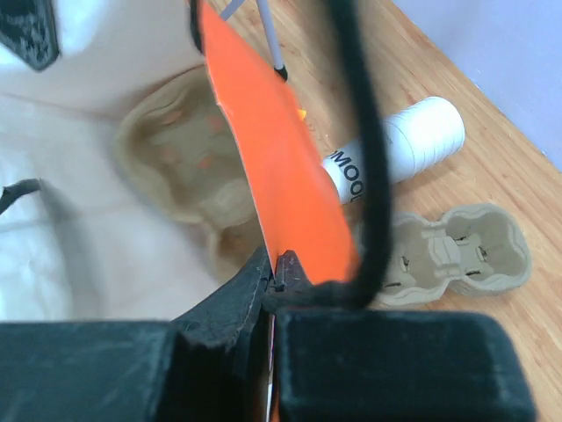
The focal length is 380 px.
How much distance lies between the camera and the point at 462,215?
44.4 centimetres

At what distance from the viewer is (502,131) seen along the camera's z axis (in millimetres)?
614

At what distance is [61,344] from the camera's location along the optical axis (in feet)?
0.112

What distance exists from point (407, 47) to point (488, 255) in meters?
0.408

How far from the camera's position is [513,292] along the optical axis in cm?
49.0

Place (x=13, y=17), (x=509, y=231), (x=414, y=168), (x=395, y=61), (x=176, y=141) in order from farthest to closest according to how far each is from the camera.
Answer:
(x=395, y=61), (x=414, y=168), (x=509, y=231), (x=176, y=141), (x=13, y=17)

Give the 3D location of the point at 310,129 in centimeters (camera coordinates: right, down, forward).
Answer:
(4.4, -12.0, 55.5)

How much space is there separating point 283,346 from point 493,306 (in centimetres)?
53.4

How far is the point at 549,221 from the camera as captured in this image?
54.9 centimetres

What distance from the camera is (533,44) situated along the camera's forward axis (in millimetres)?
545

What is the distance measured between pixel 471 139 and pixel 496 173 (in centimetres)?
6.8

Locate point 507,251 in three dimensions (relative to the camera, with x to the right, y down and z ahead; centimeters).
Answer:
(27.2, 4.8, 44.3)

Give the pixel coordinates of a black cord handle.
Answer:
(362, 158)

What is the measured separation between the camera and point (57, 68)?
18.8 centimetres

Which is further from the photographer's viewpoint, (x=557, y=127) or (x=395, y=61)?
(x=395, y=61)

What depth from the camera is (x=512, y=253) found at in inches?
17.22

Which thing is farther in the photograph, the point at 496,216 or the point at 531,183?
the point at 531,183

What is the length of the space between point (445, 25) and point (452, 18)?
2.0 centimetres
